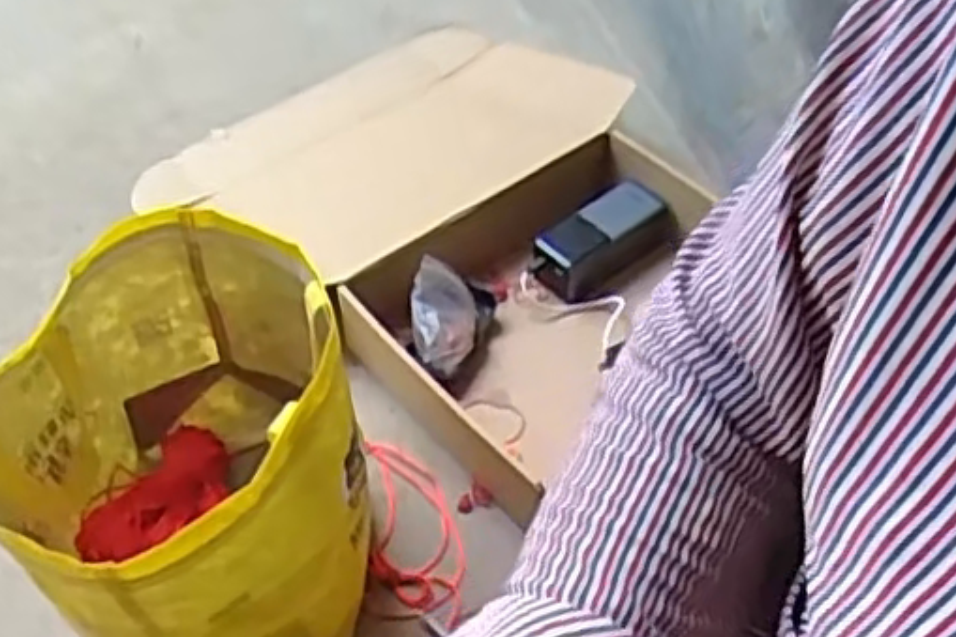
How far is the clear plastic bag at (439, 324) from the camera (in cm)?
96.5
